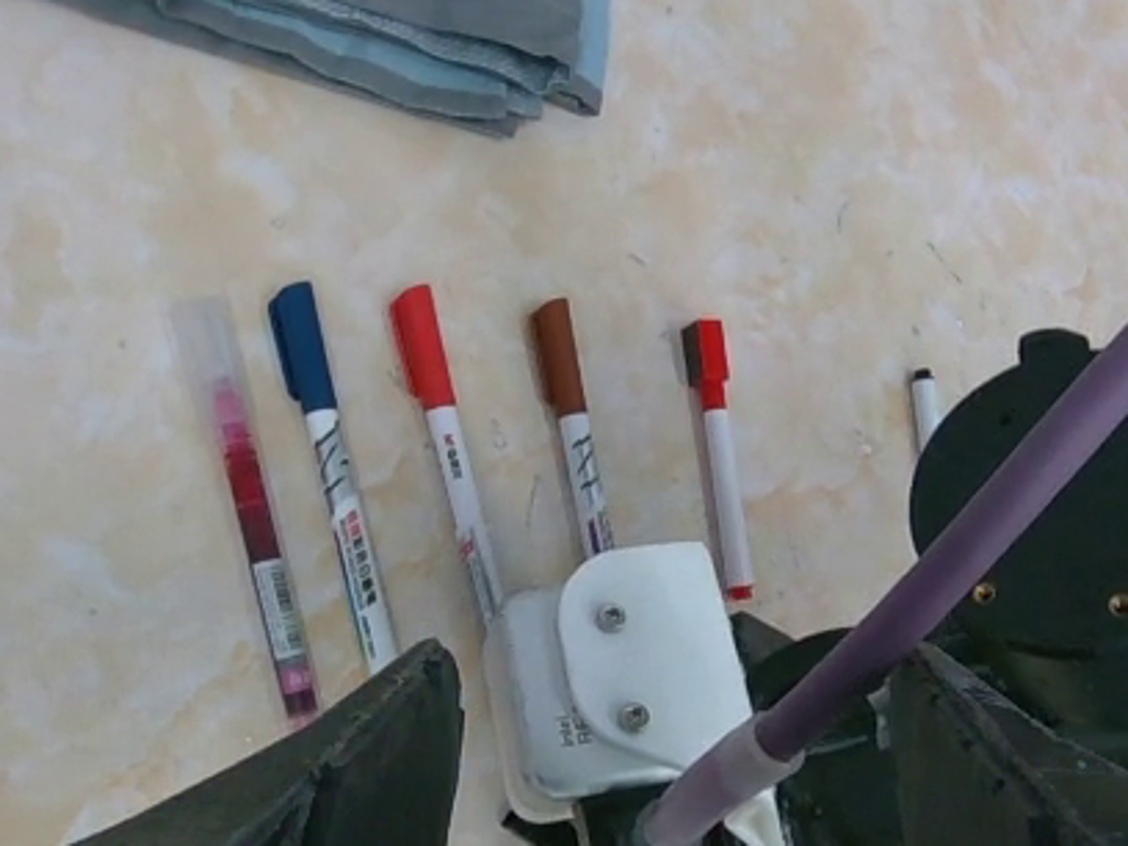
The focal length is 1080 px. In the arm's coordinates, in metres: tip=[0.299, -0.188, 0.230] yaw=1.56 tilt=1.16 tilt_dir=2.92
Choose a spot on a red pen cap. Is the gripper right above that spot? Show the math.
Red pen cap: at (703, 338)
Where the gripper would land: (562, 700)
Gap right in the picture ~ 0.101 m
Gap up in the picture ~ 0.148 m
Picture right, in the arm's axes = (cos(yaw), sin(yaw)) = (cos(1.56), sin(1.56)) = (0.011, 1.000)
Picture up, in the arm's axes = (-sin(yaw), cos(yaw)) = (-1.000, 0.011)
Move = gap right * picture right + gap up * picture up = 0.101 * (0.011, 1.000) + 0.148 * (-1.000, 0.011) = (-0.147, 0.103) m
New position = tip + move = (0.299, -0.188) + (-0.147, 0.103) = (0.152, -0.085) m
Length of the move = sqrt((-0.147)**2 + 0.103**2) = 0.179 m
Lined up (within 0.02 m)? 0.179 >= 0.02, so no
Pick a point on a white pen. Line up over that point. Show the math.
White pen: at (416, 308)
Where the gripper would land: (562, 700)
Gap right in the picture ~ -0.005 m
Gap up in the picture ~ 0.139 m
Picture right, in the arm's axes = (cos(yaw), sin(yaw)) = (cos(1.56), sin(1.56)) = (0.011, 1.000)
Picture up, in the arm's axes = (-sin(yaw), cos(yaw)) = (-1.000, 0.011)
Move = gap right * picture right + gap up * picture up = -0.005 * (0.011, 1.000) + 0.139 * (-1.000, 0.011) = (-0.139, -0.003) m
New position = tip + move = (0.299, -0.188) + (-0.139, -0.003) = (0.160, -0.191) m
Length of the move = sqrt((-0.139)**2 + (-0.003)**2) = 0.139 m
Lined up to begin with (within 0.02 m)? 0.139 >= 0.02, so no
